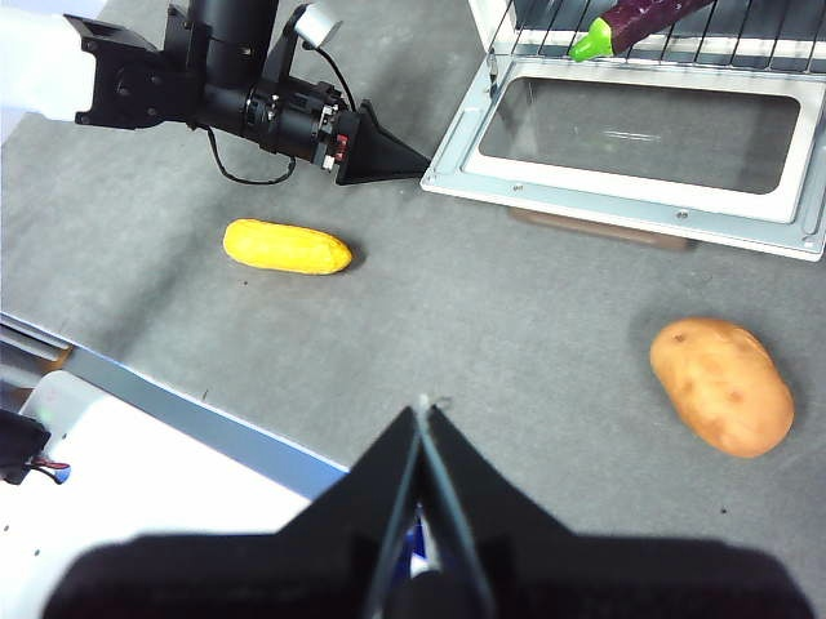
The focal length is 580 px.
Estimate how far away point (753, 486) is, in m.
0.362
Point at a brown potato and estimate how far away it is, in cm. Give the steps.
Pixel: (719, 384)
Opposite edges: (684, 319), (764, 452)
Size in pixels = √((764 - 684)² + (452 - 319)²) = 155 px
Real size ≈ 8.9 cm
Depth = focal length × real size / size in pixels = 580 × 8.9 / 155 = 33.3 cm
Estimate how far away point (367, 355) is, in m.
0.490
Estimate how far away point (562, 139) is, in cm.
51.7
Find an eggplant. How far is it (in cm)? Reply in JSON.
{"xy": [639, 23], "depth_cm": 41.3}
